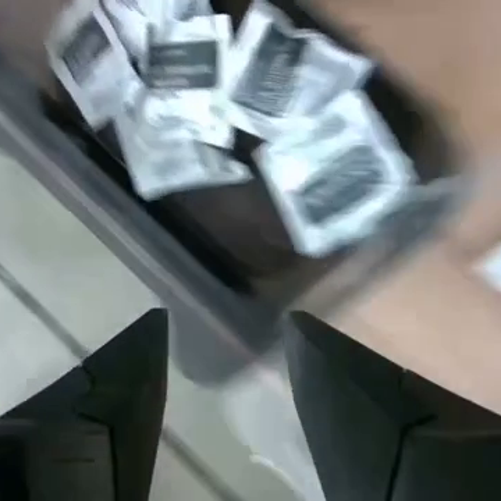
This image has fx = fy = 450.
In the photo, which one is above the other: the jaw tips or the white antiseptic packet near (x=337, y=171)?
the white antiseptic packet near (x=337, y=171)
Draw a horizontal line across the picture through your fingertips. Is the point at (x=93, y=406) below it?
yes
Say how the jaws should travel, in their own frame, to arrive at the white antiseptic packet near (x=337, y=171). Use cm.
5.3 cm right, then 2.1 cm up, then 10.7 cm forward
